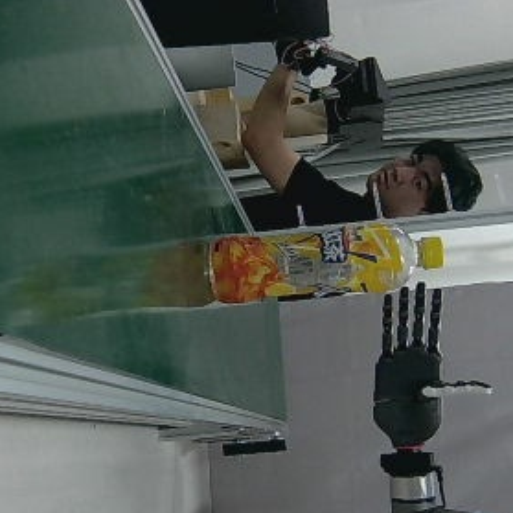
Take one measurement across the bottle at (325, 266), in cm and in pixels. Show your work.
Actual size ~ 6.4 cm
Edge pixels: (323, 228), (328, 294)
Apparent size = sqrt((328 - 323)**2 + (294 - 228)**2) = 66 px
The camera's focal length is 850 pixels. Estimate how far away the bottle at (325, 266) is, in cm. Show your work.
Depth = focal length * actual size / apparent size = 850 * 6.4 / 66 = 82.4 cm
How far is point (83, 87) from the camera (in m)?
0.437
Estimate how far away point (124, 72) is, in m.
0.527
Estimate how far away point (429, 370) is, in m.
1.389
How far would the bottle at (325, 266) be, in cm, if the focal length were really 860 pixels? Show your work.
Depth = focal length * actual size / apparent size = 860 * 6.4 / 66 = 83.4 cm
